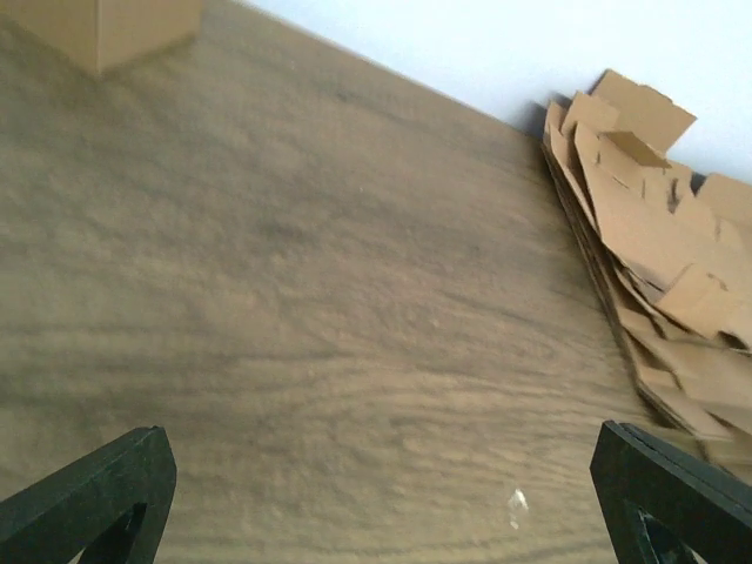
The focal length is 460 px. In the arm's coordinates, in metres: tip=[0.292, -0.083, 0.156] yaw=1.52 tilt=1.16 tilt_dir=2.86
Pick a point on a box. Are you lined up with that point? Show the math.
Box: pixel (102, 34)
Where the gripper would land if it went straight down: (229, 551)
Gap right in the picture: about -0.140 m
Gap up in the picture: about 0.271 m
Picture right, in the arm's axes = (cos(yaw), sin(yaw)) = (cos(1.52), sin(1.52)) = (0.051, 0.999)
Picture up, in the arm's axes = (-sin(yaw), cos(yaw)) = (-0.999, 0.051)
Move = gap right * picture right + gap up * picture up = -0.140 * (0.051, 0.999) + 0.271 * (-0.999, 0.051) = (-0.278, -0.126) m
New position = tip + move = (0.292, -0.083) + (-0.278, -0.126) = (0.014, -0.209) m
Length of the move = sqrt((-0.278)^2 + (-0.126)^2) = 0.305 m
Lined up (within 0.02 m)? 0.305 >= 0.02, so no
